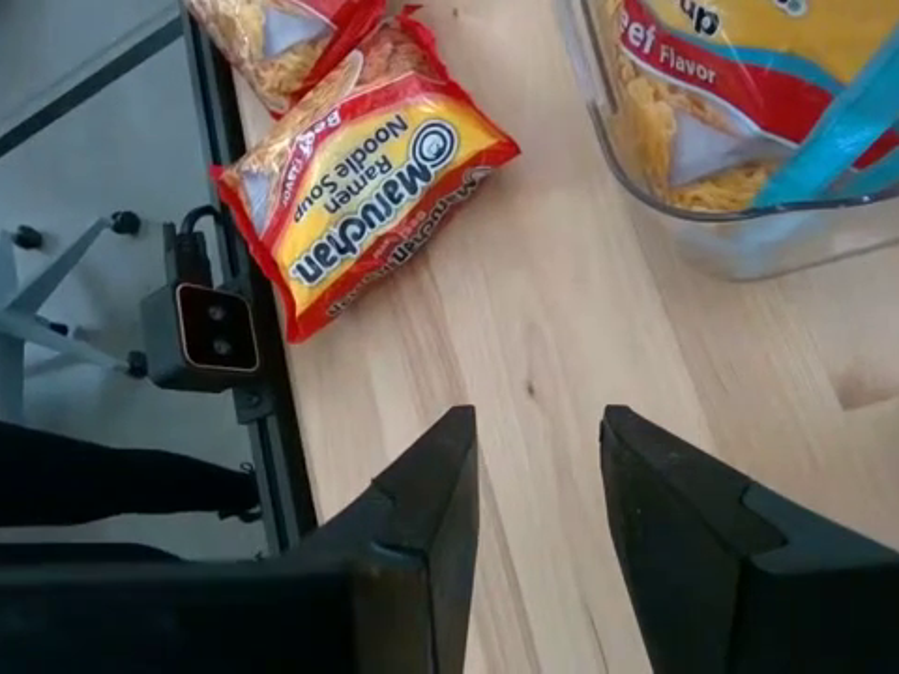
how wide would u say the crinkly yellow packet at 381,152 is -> ~12.7 centimetres.
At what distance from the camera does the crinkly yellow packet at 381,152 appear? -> ~27.4 centimetres.
